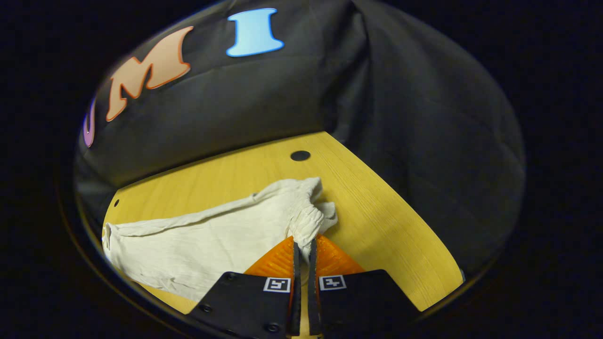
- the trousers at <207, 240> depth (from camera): 19 cm.
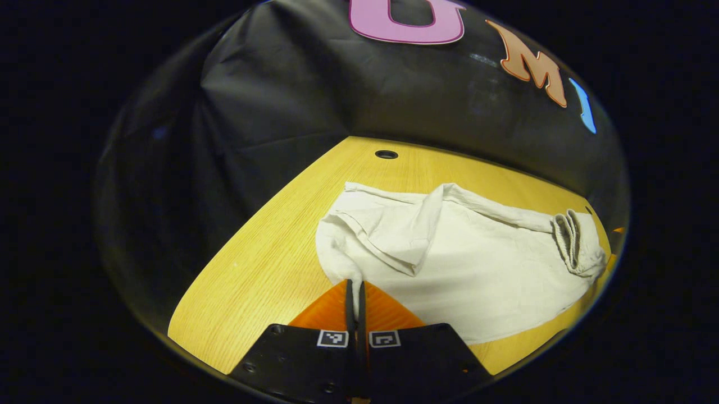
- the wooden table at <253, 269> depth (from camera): 15 cm.
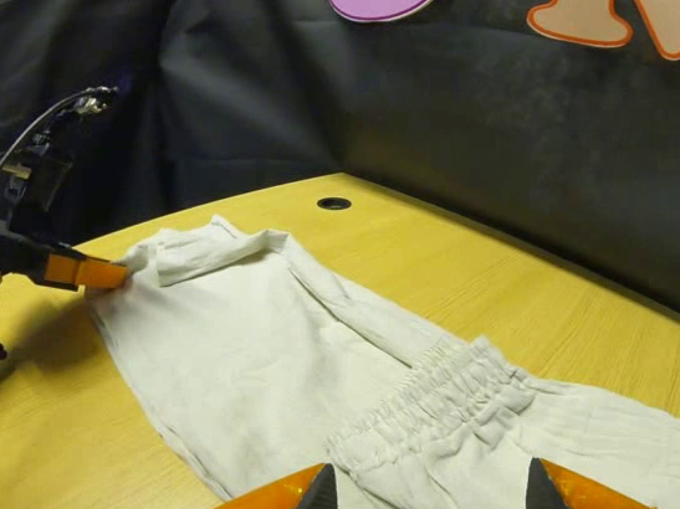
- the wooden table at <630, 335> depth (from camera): 34 cm.
